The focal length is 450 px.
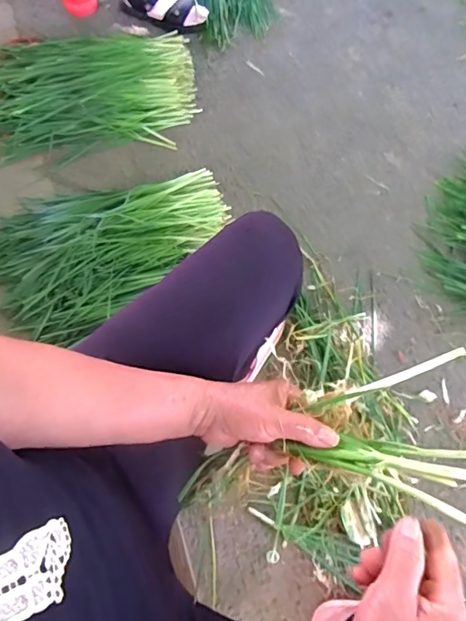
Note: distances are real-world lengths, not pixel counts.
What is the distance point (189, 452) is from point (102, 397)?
0.409 feet

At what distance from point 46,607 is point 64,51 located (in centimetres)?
101.9

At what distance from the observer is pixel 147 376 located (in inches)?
15.69

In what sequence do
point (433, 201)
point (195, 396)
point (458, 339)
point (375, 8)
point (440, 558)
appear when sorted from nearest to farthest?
point (440, 558) → point (195, 396) → point (458, 339) → point (433, 201) → point (375, 8)

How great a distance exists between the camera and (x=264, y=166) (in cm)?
98.1

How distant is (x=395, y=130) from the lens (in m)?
1.051

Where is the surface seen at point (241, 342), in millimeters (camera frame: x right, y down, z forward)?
(7, 27, 465)

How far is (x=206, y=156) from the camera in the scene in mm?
958

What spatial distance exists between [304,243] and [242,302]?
20.22 inches

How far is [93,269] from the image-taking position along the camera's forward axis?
81.5 centimetres

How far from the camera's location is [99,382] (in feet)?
1.221

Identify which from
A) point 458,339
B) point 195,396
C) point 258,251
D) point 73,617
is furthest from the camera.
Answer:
point 458,339

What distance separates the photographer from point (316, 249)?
0.934 meters

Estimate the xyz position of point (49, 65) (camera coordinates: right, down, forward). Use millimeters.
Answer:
(-403, -540, 910)

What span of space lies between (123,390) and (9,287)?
600 millimetres

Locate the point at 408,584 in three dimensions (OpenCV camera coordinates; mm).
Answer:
(112, 171, 324)

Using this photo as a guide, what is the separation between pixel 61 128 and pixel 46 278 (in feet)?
1.164

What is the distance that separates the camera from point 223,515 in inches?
31.16

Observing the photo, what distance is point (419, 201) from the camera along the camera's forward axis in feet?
3.259

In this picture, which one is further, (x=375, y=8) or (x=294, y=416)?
(x=375, y=8)

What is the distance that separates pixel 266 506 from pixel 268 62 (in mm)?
984

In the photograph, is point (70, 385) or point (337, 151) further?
point (337, 151)

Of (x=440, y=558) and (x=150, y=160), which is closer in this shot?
(x=440, y=558)
